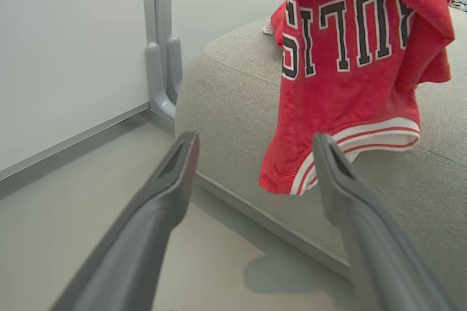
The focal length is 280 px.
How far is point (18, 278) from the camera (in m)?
0.433
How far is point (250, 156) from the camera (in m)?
0.427
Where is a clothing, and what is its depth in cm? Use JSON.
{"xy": [359, 23], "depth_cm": 21.7}
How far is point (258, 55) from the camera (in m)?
0.434
